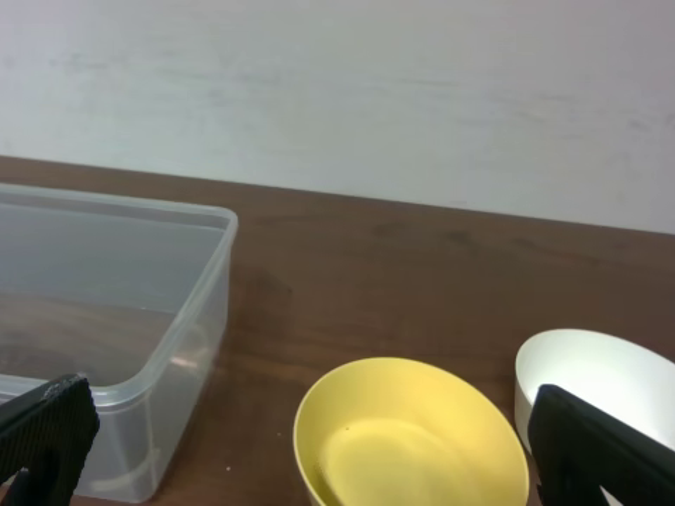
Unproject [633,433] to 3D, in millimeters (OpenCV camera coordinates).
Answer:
(46, 28, 75)

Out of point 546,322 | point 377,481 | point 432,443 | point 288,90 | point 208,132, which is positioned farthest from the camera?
point 208,132

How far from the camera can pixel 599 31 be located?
471 millimetres

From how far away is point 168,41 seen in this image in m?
0.522

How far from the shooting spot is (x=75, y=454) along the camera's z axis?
8.6cm

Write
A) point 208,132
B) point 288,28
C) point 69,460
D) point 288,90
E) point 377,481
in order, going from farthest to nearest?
point 208,132 → point 288,90 → point 288,28 → point 377,481 → point 69,460

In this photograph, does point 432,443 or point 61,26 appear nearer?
point 432,443

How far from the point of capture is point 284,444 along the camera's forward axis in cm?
28.0

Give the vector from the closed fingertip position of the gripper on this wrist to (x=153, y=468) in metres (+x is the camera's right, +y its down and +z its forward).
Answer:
(-0.091, 0.081, 0.141)

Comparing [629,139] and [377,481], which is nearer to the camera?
[377,481]

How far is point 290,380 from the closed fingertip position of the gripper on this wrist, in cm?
23.9

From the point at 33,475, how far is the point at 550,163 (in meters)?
0.571

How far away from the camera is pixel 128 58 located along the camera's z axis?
53.8 centimetres

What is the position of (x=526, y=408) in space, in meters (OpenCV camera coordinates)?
(0.118, 0.097, 0.293)

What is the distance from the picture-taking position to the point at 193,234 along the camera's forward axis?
1.084 feet

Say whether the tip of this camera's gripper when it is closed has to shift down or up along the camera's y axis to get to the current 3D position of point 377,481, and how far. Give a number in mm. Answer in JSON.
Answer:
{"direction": "down", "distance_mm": 98}

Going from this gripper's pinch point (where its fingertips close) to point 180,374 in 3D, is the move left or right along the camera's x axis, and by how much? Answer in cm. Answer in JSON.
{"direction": "left", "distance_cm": 8.0}

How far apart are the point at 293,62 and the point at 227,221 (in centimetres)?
27.5

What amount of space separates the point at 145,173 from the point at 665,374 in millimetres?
601

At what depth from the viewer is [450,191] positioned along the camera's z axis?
571mm

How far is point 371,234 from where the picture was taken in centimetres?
51.9

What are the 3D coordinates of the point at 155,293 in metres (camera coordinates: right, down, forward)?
(-0.148, 0.033, 0.361)

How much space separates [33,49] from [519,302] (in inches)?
25.19

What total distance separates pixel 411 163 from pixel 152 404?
1.410 feet

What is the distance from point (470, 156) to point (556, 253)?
0.473ft

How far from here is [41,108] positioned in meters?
0.585

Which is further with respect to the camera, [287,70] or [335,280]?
[287,70]
